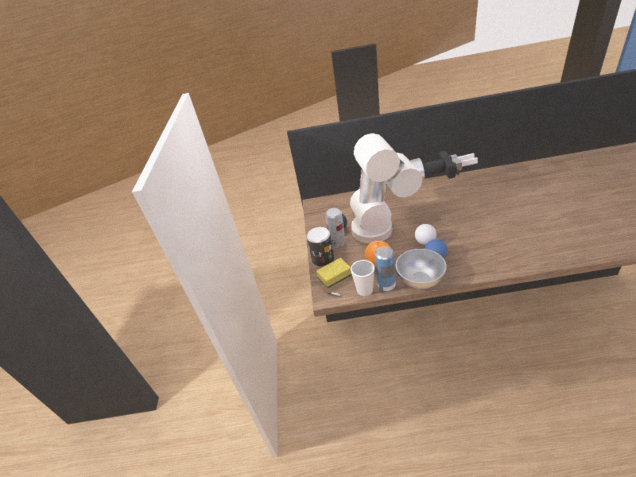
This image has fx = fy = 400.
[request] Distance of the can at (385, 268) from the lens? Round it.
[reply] About 4 feet
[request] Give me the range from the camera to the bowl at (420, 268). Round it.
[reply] About 4 feet
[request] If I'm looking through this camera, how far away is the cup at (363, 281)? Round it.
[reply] About 4 feet
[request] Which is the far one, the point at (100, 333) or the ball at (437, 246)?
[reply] The point at (100, 333)
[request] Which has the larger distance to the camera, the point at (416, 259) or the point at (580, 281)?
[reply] The point at (580, 281)
